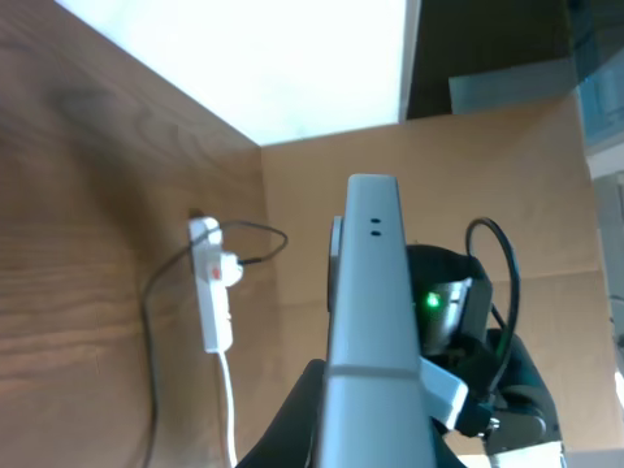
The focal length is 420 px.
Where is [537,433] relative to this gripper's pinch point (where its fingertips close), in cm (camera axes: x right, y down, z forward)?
(14.7, 10.3, 18.1)

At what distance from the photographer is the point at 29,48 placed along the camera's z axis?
0.399 metres

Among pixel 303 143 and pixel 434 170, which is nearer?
pixel 434 170

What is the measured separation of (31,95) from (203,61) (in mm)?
268

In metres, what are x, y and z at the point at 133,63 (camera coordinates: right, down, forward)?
(-0.232, -0.223, 0.570)

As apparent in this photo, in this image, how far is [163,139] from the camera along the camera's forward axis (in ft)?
2.037

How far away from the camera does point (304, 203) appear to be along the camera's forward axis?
107.4cm

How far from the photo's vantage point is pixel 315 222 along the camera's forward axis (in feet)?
3.508

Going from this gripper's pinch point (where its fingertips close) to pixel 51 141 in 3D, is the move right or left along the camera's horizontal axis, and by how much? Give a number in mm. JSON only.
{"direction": "left", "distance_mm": 248}

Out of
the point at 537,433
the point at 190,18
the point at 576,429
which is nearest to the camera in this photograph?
the point at 537,433

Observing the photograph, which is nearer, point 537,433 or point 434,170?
point 537,433

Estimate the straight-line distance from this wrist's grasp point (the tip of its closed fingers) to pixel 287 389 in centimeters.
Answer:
106.1

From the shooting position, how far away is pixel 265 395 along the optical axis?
0.922 metres

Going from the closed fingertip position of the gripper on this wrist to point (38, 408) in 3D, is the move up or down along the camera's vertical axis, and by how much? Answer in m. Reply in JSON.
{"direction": "down", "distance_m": 0.108}

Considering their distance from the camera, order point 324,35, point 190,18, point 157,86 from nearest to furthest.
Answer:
point 190,18, point 324,35, point 157,86

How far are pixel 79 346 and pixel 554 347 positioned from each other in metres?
0.946

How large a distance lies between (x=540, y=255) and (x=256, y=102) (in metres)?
0.710

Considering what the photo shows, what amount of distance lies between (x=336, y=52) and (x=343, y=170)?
1.419 ft

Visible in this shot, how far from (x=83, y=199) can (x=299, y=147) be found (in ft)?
2.256

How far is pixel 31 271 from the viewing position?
0.371 m

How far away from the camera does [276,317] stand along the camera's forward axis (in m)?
1.076

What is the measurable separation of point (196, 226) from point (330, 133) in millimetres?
509

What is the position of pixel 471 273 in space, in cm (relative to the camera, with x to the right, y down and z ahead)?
(10.8, 2.7, 27.9)

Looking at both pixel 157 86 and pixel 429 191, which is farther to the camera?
pixel 429 191

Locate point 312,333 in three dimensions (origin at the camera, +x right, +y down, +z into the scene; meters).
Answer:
(0.004, 0.255, 1.088)

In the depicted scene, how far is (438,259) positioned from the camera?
0.970 feet

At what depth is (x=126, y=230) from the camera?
1.672ft
